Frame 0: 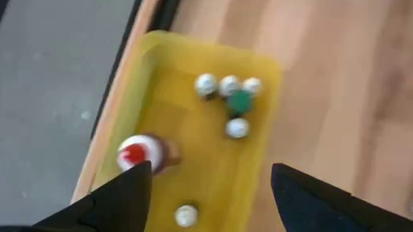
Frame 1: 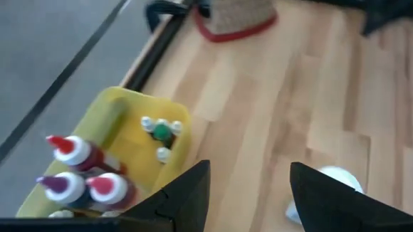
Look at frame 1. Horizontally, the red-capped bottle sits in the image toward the left.
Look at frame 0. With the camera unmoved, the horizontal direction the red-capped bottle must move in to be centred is right.
